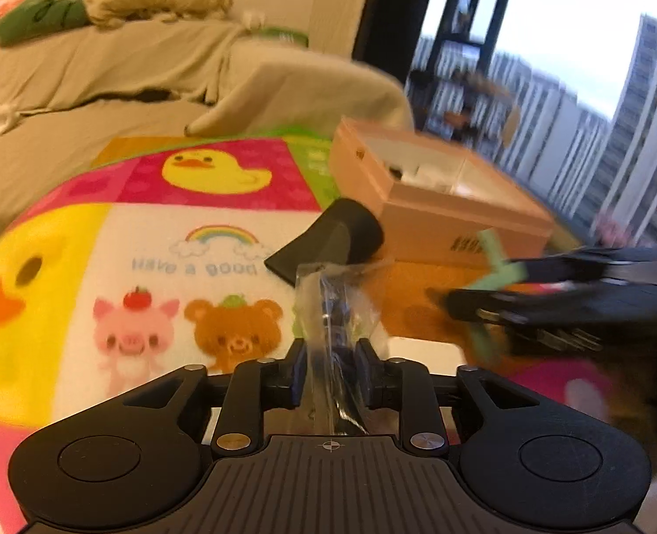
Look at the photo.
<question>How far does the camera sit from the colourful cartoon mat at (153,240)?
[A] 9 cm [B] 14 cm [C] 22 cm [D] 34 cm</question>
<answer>C</answer>
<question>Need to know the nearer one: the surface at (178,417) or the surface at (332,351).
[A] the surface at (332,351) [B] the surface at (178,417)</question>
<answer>B</answer>
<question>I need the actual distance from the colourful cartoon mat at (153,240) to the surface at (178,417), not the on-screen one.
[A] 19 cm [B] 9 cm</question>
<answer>A</answer>
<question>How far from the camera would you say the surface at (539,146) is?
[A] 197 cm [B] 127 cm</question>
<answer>A</answer>
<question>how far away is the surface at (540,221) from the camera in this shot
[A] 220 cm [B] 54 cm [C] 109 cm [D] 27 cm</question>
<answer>D</answer>
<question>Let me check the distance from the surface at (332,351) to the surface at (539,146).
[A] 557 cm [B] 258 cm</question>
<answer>B</answer>
